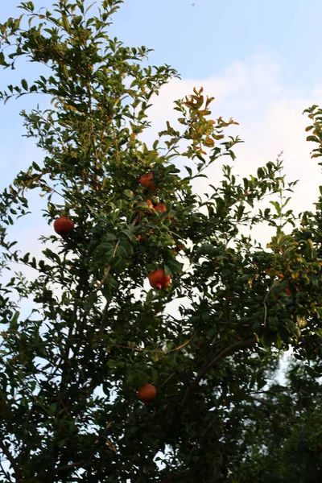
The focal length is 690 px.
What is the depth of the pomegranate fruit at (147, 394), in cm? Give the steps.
Opposite edges: (137, 393), (156, 393)
Actual size ~ 15.0 cm
Size in pixels = 156 - 137 = 19 px
Depth = focal length * actual size / size in pixels = 690 * 15.0 / 19 = 544.7 cm
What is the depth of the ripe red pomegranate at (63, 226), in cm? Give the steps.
Opposite edges: (53, 225), (74, 225)
Actual size ~ 18.4 cm
Size in pixels = 74 - 53 = 21 px
Depth = focal length * actual size / size in pixels = 690 * 18.4 / 21 = 604.6 cm
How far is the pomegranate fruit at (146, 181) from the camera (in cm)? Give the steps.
Opposite edges: (147, 172), (147, 189)
Actual size ~ 14.6 cm
Size in pixels = 189 - 172 = 17 px
Depth = focal length * actual size / size in pixels = 690 * 14.6 / 17 = 592.6 cm
